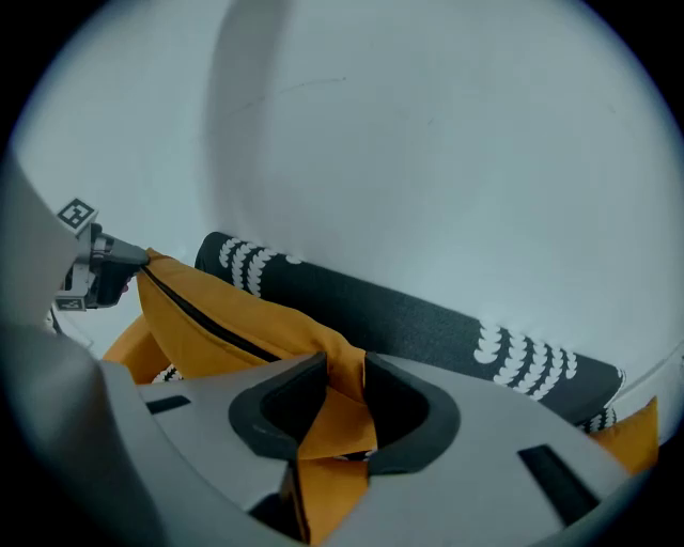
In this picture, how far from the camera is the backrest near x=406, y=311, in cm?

24.9 centimetres

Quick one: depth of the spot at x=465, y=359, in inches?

8.2 inches

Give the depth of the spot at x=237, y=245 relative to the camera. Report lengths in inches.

14.4 inches

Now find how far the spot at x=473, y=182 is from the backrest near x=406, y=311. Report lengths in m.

0.203 metres

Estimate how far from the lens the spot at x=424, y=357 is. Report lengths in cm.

23.4 centimetres

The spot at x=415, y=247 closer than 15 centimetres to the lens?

Nope

